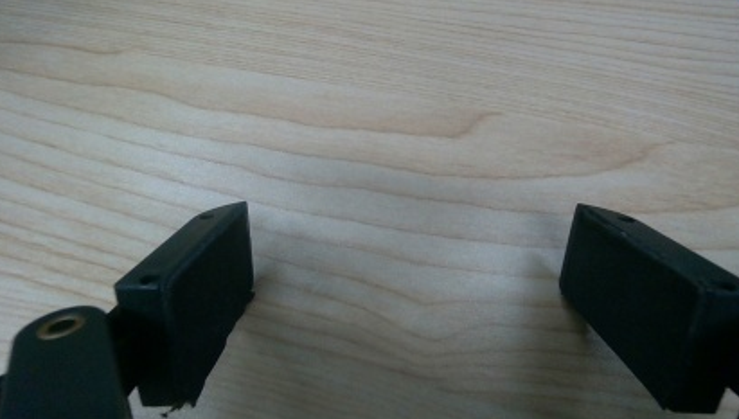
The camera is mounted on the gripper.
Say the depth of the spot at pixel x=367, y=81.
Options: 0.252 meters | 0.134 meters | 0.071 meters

0.134 meters

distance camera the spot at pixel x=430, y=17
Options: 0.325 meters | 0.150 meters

0.150 meters

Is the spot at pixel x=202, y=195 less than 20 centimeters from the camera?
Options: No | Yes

Yes

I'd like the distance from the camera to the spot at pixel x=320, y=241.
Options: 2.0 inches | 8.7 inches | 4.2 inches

4.2 inches

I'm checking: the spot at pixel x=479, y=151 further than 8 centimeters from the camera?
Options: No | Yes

Yes

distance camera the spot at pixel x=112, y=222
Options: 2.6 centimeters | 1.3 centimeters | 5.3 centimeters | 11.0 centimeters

11.0 centimeters

